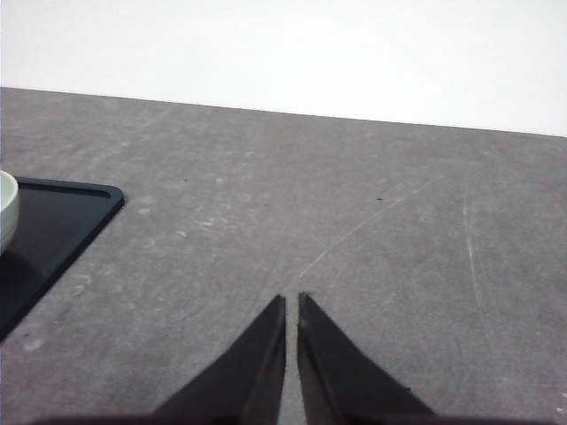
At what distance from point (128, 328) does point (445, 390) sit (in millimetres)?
211

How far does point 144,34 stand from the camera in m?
0.65

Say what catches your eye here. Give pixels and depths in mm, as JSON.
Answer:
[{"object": "tray", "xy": [55, 232], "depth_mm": 357}]

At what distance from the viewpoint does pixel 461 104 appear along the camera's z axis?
0.67 metres

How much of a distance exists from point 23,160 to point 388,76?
53.5cm

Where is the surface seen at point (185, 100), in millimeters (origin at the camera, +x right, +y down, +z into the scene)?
(-186, -195, 707)

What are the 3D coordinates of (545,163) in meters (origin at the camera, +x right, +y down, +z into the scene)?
(0.369, -0.070, 0.585)

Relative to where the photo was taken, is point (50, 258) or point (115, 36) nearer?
point (50, 258)

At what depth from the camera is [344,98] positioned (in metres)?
0.68

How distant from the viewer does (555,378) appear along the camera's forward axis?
0.26 meters

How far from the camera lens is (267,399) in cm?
8.4

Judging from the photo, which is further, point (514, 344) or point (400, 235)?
point (400, 235)

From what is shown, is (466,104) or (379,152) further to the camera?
(466,104)

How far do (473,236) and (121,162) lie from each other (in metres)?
0.41

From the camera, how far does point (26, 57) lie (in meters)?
0.69

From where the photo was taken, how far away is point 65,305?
28.9cm

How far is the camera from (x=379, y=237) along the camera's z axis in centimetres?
39.0

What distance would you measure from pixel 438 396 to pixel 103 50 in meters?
0.70
